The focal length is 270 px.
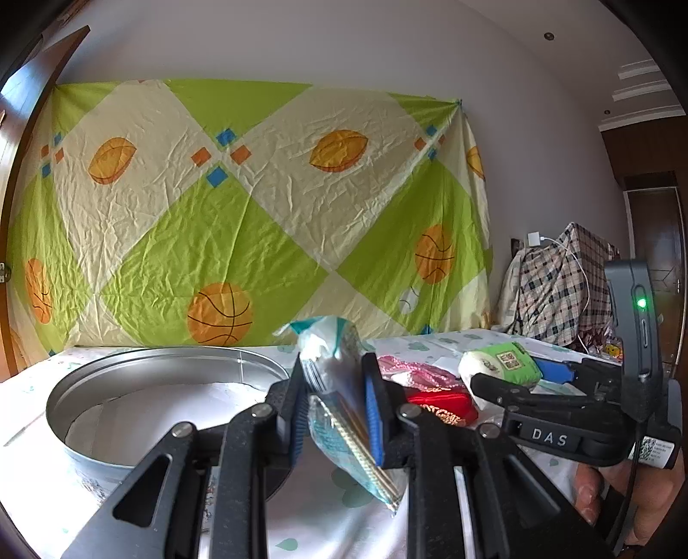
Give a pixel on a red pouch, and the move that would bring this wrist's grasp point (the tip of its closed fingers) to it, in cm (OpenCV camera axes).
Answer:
[443,406], offset (10.2, 7.3, 8.9)

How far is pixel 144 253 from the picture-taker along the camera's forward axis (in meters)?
0.45

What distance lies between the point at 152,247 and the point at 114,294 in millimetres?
145

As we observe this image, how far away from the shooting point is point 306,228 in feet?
1.80

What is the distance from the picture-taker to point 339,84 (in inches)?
21.55

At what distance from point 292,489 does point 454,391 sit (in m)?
0.17

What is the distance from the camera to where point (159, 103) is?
15.81 inches

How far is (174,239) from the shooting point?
1.522 ft

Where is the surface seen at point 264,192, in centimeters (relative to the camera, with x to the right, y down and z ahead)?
(-15.1, -21.5, 51.4)

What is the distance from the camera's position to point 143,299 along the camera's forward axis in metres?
0.46

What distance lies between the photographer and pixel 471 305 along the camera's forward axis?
2.282ft

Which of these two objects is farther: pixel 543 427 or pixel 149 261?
pixel 149 261

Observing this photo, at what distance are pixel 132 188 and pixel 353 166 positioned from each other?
51.8 cm

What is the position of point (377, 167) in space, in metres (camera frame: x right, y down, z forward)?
(0.101, -0.312, 0.589)

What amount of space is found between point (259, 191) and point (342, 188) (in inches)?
7.32

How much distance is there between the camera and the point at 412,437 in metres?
0.07

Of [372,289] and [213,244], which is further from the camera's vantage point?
[372,289]

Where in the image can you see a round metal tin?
(151, 366)

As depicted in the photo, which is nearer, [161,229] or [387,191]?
[161,229]
